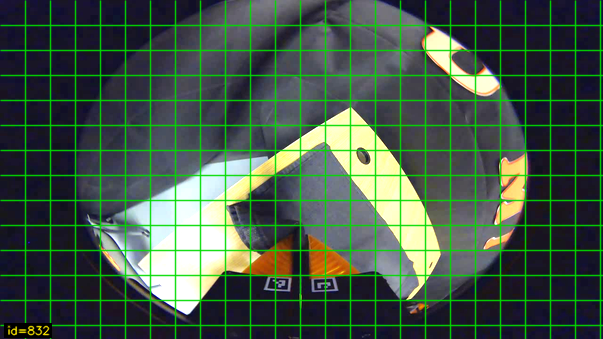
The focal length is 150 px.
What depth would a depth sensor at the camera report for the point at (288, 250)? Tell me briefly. Depth: 10.8 centimetres.
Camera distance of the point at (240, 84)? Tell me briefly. Approximately 40.2 centimetres.
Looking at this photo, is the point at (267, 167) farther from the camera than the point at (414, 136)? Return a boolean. false
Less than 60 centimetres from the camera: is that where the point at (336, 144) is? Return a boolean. true
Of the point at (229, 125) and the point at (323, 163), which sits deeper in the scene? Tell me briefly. The more distant is the point at (229, 125).
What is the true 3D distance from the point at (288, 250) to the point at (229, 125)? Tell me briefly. That's roughly 66.3 centimetres.
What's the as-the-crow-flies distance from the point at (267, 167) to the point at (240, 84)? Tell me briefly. 38.2 centimetres or so.
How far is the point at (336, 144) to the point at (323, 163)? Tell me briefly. They're about 7.7 centimetres apart.
